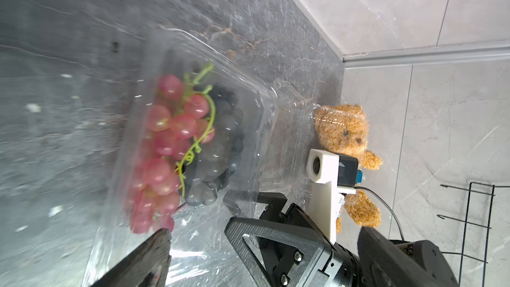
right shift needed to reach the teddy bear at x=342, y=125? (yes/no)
Yes.

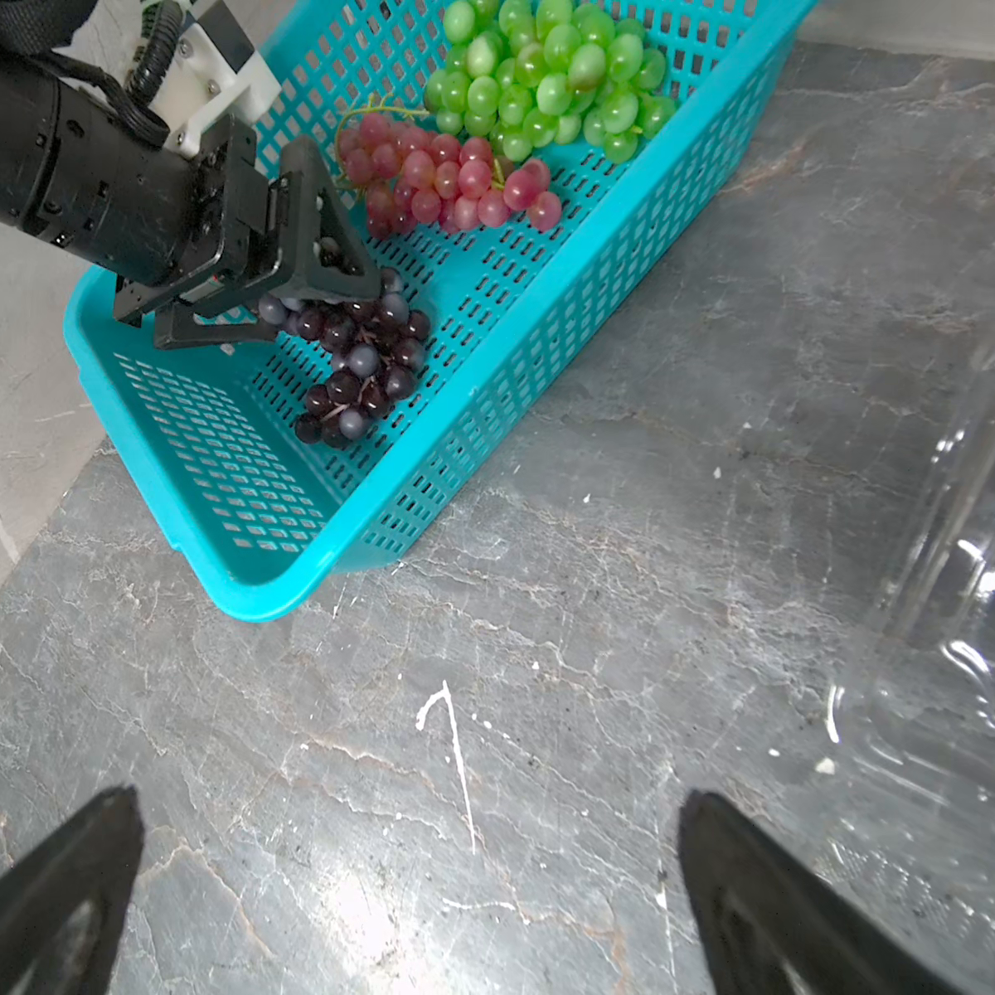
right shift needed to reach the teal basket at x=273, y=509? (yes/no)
No.

